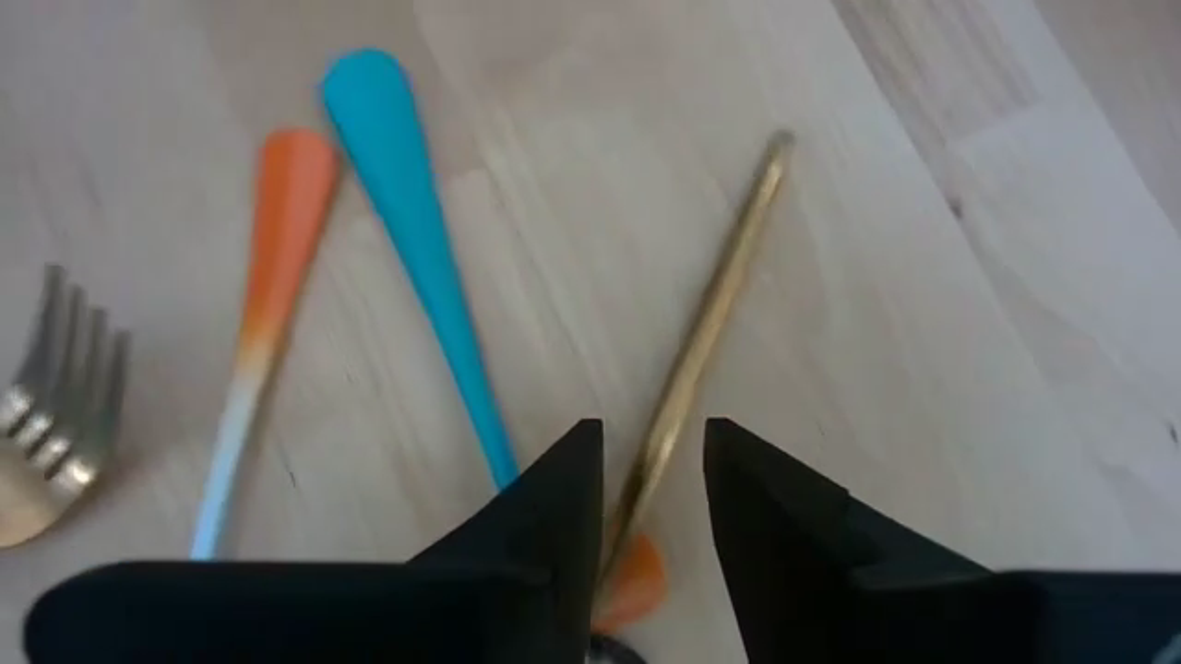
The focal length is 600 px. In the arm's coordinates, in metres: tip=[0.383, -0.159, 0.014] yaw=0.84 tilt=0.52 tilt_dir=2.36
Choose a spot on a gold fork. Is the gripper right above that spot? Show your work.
Gold fork: at (63, 397)
Where the gripper would land: (640, 442)
Gap right in the picture ≈ -0.123 m
Gap up in the picture ≈ 0.010 m
Picture right, in the arm's axes = (cos(yaw), sin(yaw)) = (cos(0.84), sin(0.84)) = (0.667, 0.745)
Picture up, in the arm's axes = (-sin(yaw), cos(yaw)) = (-0.745, 0.667)
Move = gap right × picture right + gap up × picture up = -0.123 × (0.667, 0.745) + 0.010 × (-0.745, 0.667) = (-0.089, -0.085) m
New position = tip + move = (0.383, -0.159) + (-0.089, -0.085) = (0.294, -0.244) m
Length of the move = √((-0.089)² + (-0.085)²) = 0.123 m
Lined up (within 0.02 m)? 0.123 ≥ 0.02, so no
